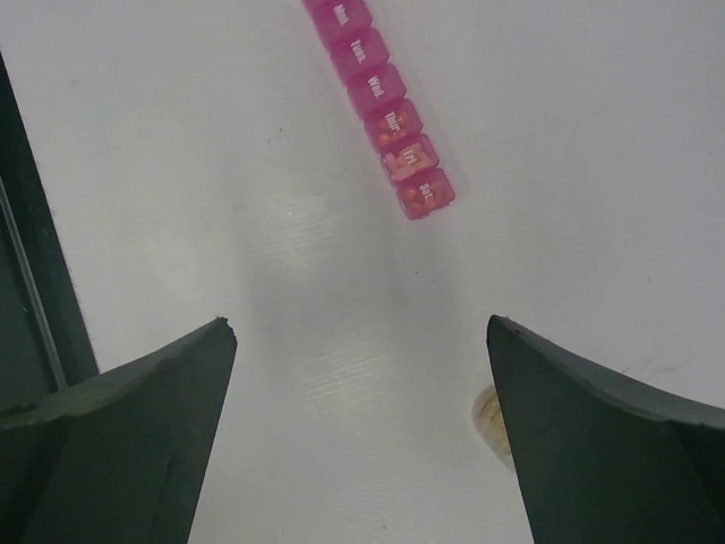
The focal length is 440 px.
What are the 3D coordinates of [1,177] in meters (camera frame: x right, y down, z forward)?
(-0.272, -0.076, 0.329)

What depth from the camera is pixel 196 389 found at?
116 millimetres

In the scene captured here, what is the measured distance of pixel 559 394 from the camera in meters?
0.097

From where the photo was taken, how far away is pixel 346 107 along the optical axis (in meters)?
0.346

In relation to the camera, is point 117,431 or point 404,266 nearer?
point 117,431

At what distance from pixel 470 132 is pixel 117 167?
0.277m

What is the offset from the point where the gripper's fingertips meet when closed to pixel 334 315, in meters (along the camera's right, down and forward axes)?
(-0.022, 0.012, 0.204)

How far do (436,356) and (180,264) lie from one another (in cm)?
21.6

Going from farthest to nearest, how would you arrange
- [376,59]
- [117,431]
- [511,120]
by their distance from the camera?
[511,120]
[376,59]
[117,431]

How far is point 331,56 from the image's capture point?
1.078 feet

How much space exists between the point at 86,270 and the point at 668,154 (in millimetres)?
484

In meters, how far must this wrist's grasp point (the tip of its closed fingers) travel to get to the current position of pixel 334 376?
0.216

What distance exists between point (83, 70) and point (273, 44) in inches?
5.63

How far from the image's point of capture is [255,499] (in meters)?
0.354

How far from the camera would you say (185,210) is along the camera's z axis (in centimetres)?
33.9

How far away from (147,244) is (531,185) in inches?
12.19

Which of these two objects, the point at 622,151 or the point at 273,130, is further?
the point at 622,151

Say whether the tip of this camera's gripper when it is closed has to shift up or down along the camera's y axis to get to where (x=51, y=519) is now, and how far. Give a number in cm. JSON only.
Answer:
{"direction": "down", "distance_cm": 1.9}

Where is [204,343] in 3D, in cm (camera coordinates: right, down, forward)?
(-4.4, 1.8, 12.3)

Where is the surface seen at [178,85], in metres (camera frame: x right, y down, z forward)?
(-0.141, -0.146, 0.334)

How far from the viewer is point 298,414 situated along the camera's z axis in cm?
35.4

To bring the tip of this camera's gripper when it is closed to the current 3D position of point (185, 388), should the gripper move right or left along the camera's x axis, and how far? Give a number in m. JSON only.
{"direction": "left", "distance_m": 0.043}

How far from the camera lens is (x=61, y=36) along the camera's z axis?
0.325 meters

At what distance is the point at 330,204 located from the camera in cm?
34.9

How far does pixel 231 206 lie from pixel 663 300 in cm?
37.2

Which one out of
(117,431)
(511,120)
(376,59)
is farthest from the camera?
(511,120)

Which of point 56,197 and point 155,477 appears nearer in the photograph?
point 155,477
